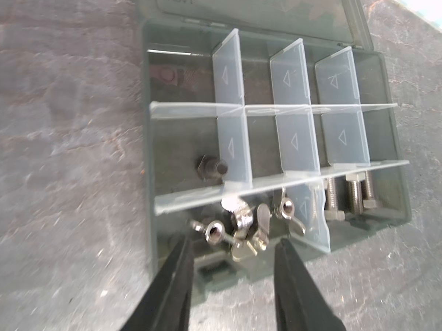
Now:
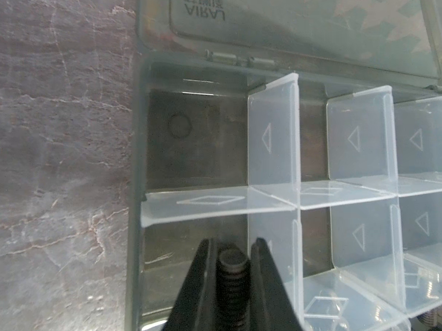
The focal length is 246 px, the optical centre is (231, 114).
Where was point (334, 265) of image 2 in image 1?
[283, 170]
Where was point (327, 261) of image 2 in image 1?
[278, 168]
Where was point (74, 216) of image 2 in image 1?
[103, 130]
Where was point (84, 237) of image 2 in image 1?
[110, 144]
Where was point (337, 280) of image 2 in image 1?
[284, 177]
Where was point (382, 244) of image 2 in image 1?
[307, 142]
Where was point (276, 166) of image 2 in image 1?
[231, 91]
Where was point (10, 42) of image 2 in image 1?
[54, 21]
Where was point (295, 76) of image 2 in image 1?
[237, 29]
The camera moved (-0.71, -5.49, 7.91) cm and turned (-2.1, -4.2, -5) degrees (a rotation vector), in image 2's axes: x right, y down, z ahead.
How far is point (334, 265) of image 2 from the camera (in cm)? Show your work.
Same point in image 1: (283, 170)
Lens distortion: small, but non-square pixels can throw off triangulation
Depth ≈ 18.8 cm
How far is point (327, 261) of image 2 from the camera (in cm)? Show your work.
Same point in image 1: (278, 168)
Lens distortion: small, but non-square pixels can throw off triangulation
Depth ≈ 18.9 cm
